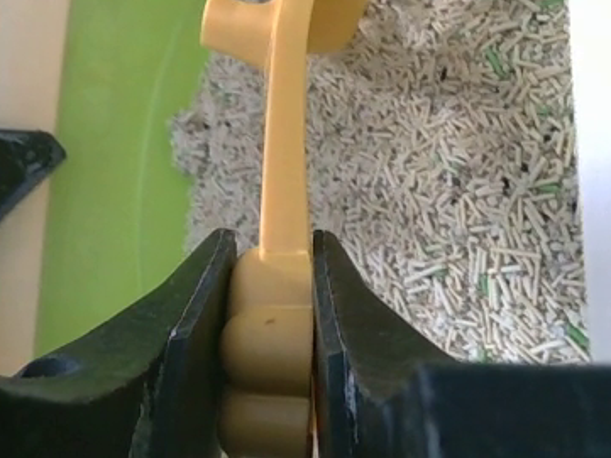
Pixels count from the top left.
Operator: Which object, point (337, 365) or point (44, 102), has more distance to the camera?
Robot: Point (44, 102)
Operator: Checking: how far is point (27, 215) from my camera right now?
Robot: 26.1 cm
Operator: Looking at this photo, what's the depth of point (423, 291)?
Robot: 23.6 cm
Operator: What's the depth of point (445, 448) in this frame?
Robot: 3.4 cm
